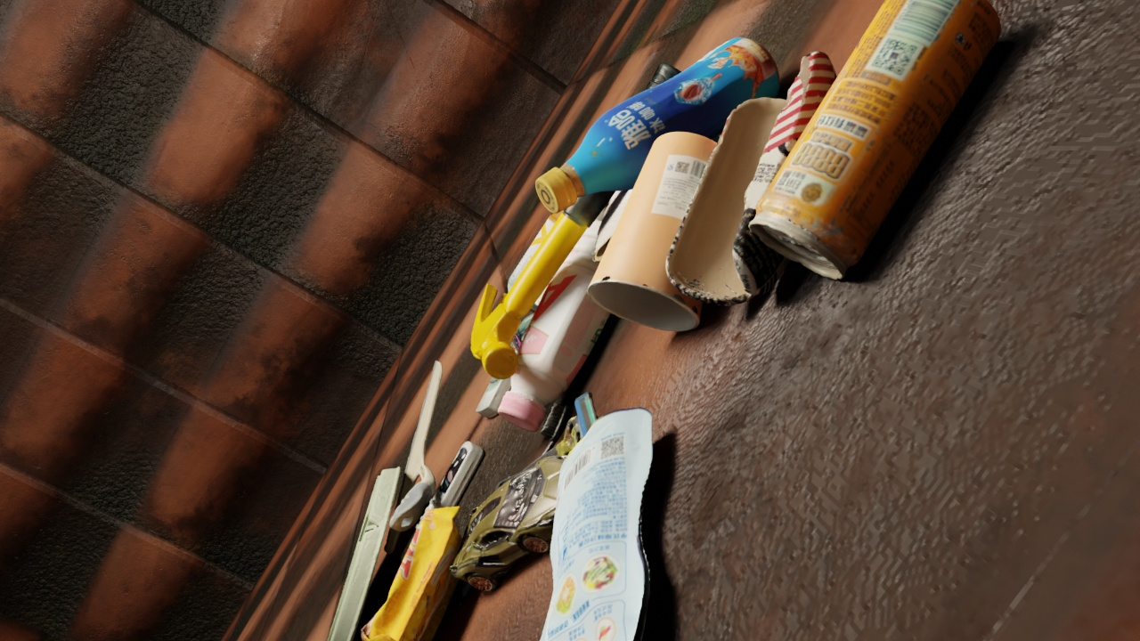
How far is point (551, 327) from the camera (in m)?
0.704
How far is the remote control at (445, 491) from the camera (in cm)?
90.0
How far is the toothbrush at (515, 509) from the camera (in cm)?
68.9
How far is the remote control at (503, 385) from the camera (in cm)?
98.1
